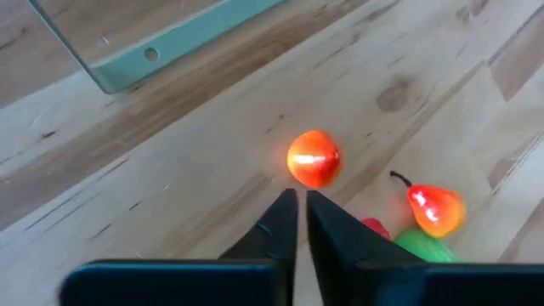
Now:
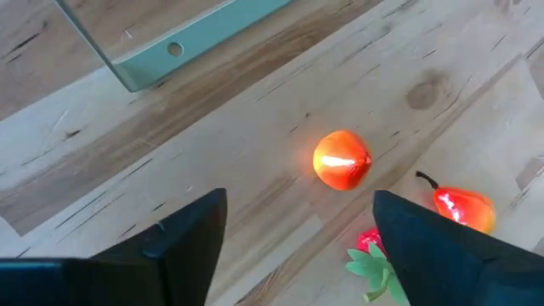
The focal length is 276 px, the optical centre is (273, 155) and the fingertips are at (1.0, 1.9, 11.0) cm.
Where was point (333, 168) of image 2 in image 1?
[305, 165]
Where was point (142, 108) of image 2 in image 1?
[118, 109]
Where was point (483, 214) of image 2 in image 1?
[453, 209]
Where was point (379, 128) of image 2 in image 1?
[352, 130]
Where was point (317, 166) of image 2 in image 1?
[291, 164]
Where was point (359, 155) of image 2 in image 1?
[329, 152]
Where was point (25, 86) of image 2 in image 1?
[2, 88]
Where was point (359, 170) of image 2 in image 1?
[329, 166]
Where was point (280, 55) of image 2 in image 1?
[253, 61]
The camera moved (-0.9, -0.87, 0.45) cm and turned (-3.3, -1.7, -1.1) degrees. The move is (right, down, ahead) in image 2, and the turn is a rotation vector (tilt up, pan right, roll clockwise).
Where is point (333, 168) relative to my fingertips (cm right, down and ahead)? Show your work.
Match in image 1: (305, 165)
Lens distortion: small
Corrected for the turn = (305, 165) rotated by (3.3, 1.7, 1.1) degrees = (313, 150)
Parallax in x = 313 - 333 = -20 px
Pixels from centre = 313 - 273 = 40 px
Depth = (focal length · move right - pixels from centre · move ahead) / parallax = (276 · (-0.9) - 40 · 0.45) / (-20) = (-248.4 - 18) / (-20) = -266.4 / (-20) = 13.3 cm
Right of the camera = (x - centre x) · depth / focal length = (333 - 273) · 13.3 / 276 = 2.9 cm
Down from the camera = (y - centre y) · depth / focal length = (168 - 155) · 13.3 / 276 = 0.6 cm
Offset = (right, down, depth) - fingertips = (2.9, 0.6, 13.3) - (1.0, 1.9, 11.0) = (1.9, -1.3, 2.3) cm
Is that point where the fingertips would close? no
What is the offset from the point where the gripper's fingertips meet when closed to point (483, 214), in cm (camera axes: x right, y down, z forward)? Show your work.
Match in image 1: (453, 209)
Lens distortion: small
Corrected for the turn = (453, 209) rotated by (3.3, 1.7, 1.1) degrees = (462, 197)
Parallax in x = 462 - 483 = -21 px
Pixels from centre = 462 - 273 = 189 px
Depth = (focal length · move right - pixels from centre · move ahead) / parallax = (276 · (-0.9) - 189 · 0.45) / (-21) = (-248.4 - 85.05) / (-21) = -333.45 / (-21) = 15.9 cm
Right of the camera = (x - centre x) · depth / focal length = (483 - 273) · 15.9 / 276 = 12.1 cm
Down from the camera = (y - centre y) · depth / focal length = (214 - 155) · 15.9 / 276 = 3.4 cm
Offset = (right, down, depth) - fingertips = (12.1, 3.4, 15.9) - (1.0, 1.9, 11.0) = (11.1, 1.5, 4.9) cm
Is that point where the fingertips would close? no
